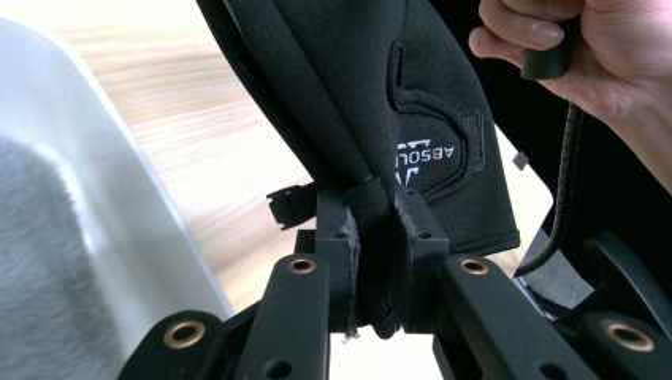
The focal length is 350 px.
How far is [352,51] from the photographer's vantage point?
92mm

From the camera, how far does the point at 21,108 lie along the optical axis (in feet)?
0.60

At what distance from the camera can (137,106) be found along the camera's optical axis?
26.7cm

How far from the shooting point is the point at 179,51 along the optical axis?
0.31 meters

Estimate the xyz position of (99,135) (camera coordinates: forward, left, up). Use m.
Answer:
(0.170, 0.119, 0.027)

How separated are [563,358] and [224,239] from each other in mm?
234

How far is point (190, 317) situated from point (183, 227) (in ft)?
0.33

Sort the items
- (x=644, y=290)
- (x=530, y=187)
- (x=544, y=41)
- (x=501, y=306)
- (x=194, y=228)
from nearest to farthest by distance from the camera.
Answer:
(x=501, y=306) → (x=544, y=41) → (x=194, y=228) → (x=644, y=290) → (x=530, y=187)

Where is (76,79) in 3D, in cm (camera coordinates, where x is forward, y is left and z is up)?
(16.4, 12.5, 5.3)

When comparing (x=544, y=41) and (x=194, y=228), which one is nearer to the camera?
(x=544, y=41)

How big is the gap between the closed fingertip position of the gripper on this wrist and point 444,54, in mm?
69

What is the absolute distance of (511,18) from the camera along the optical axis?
0.604 feet

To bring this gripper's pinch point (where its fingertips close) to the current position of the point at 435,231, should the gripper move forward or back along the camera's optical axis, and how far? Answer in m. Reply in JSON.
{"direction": "back", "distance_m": 0.033}

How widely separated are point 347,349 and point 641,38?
0.26m

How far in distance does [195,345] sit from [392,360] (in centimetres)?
25.6

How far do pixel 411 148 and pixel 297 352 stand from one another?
88 mm

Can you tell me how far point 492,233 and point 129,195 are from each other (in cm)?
17.6

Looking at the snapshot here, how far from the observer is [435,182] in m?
0.13

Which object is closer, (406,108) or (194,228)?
(406,108)

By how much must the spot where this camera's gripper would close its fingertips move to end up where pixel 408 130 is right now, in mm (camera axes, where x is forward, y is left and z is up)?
(6, -15, 28)

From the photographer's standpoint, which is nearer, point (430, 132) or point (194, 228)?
point (430, 132)

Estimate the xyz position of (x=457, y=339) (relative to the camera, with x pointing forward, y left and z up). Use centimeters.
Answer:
(7.1, -2.5, -3.1)

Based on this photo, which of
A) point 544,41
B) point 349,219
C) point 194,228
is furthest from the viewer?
point 194,228

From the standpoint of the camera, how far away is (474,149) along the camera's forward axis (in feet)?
0.46

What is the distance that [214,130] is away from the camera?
0.29 meters

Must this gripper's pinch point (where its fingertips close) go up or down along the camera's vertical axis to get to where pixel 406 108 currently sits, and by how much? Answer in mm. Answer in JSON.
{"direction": "up", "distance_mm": 35}

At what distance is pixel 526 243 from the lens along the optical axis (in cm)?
44.9
